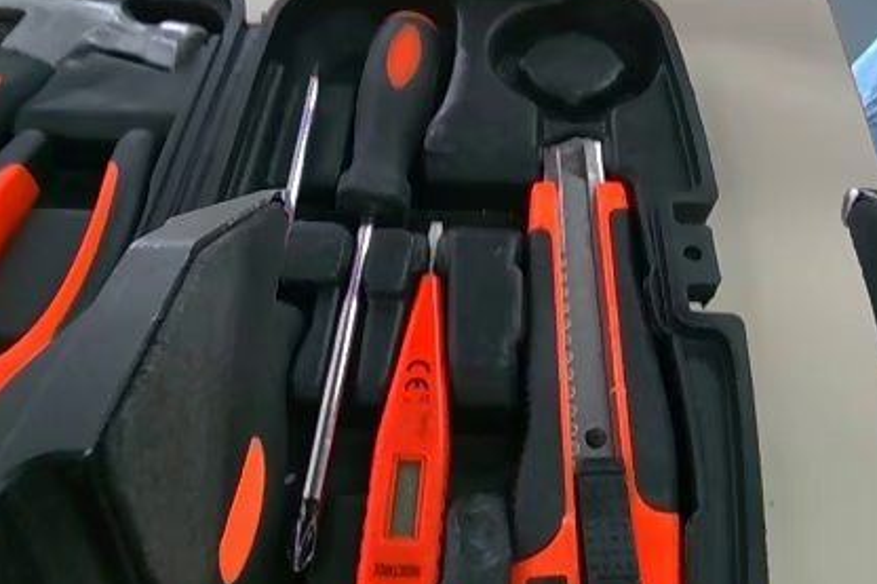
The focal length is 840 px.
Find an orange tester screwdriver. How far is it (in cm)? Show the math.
Position in the image: (407, 485)
Endpoints: (379, 433), (450, 442)
Apparent size = √((450 − 379)² + (442 − 433)²) = 72 px
Real size ≈ 1.7 cm
Distance from the camera = focal length × real size / apparent size = 840 × 1.7 / 72 = 19.8 cm
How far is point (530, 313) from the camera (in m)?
0.219
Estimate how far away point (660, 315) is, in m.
0.215
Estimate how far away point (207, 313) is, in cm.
7.7
